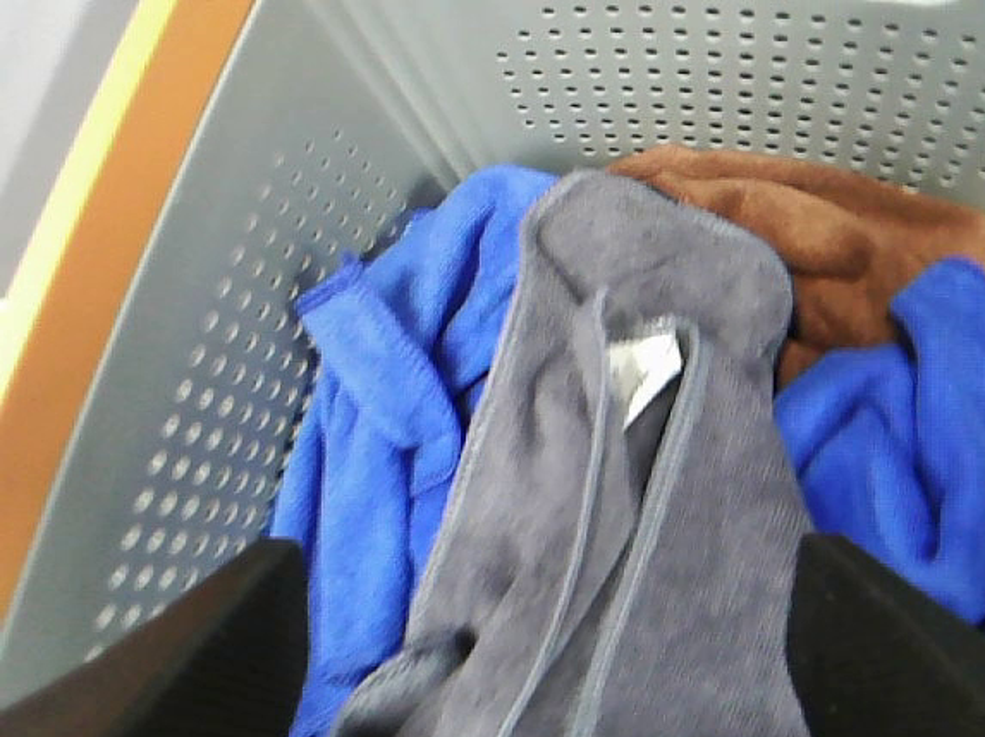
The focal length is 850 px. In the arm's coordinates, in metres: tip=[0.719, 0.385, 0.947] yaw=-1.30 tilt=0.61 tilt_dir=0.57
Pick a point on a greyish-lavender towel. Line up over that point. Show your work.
Greyish-lavender towel: pixel (619, 567)
Where the gripper would land: (616, 582)
Gap right in the image ≈ 0.001 m
Gap up in the image ≈ 0.004 m
Image right, in the arm's axes = (cos(yaw), sin(yaw)) = (cos(-1.30), sin(-1.30)) = (0.267, -0.964)
Image up, in the arm's axes = (-sin(yaw), cos(yaw)) = (0.964, 0.267)
Move = gap right × image right + gap up × image up = 0.001 × (0.267, -0.964) + 0.004 × (0.964, 0.267) = (0.004, 0.000) m
Target = tip + move = (0.719, 0.385) + (0.004, 0.000) = (0.723, 0.385) m
Distance to move = √(0.004² + 0.000²) = 0.004 m
Lined up before the move (within 0.02 m)? 0.004 < 0.02, so yes
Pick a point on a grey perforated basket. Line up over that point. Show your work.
Grey perforated basket: pixel (258, 325)
Where the gripper would land: (616, 582)
Gap right in the image ≈ -0.109 m
Gap up in the image ≈ 0.074 m
Image right, in the arm's axes = (cos(yaw), sin(yaw)) = (cos(-1.30), sin(-1.30)) = (0.267, -0.964)
Image up, in the arm's axes = (-sin(yaw), cos(yaw)) = (0.964, 0.267)
Move = gap right × image right + gap up × image up = -0.109 × (0.267, -0.964) + 0.074 × (0.964, 0.267) = (0.042, 0.125) m
Target = tip + move = (0.719, 0.385) + (0.042, 0.125) = (0.761, 0.510) m
Distance to move = √(0.042² + 0.125²) = 0.132 m
Lined up before the move (within 0.02 m)? 0.132 ≥ 0.02, so no
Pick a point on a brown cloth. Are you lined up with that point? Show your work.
Brown cloth: pixel (825, 241)
Where the gripper would land: (616, 582)
Gap right in the image ≈ 0.068 m
Gap up in the image ≈ 0.118 m
Image right, in the arm's axes = (cos(yaw), sin(yaw)) = (cos(-1.30), sin(-1.30)) = (0.267, -0.964)
Image up, in the arm's axes = (-sin(yaw), cos(yaw)) = (0.964, 0.267)
Move = gap right × image right + gap up × image up = 0.068 × (0.267, -0.964) + 0.118 × (0.964, 0.267) = (0.132, -0.034) m
Target = tip + move = (0.719, 0.385) + (0.132, -0.034) = (0.851, 0.351) m
Distance to move = √(0.132² + (-0.034)²) = 0.136 m
Lined up (within 0.02 m)? 0.136 ≥ 0.02, so no
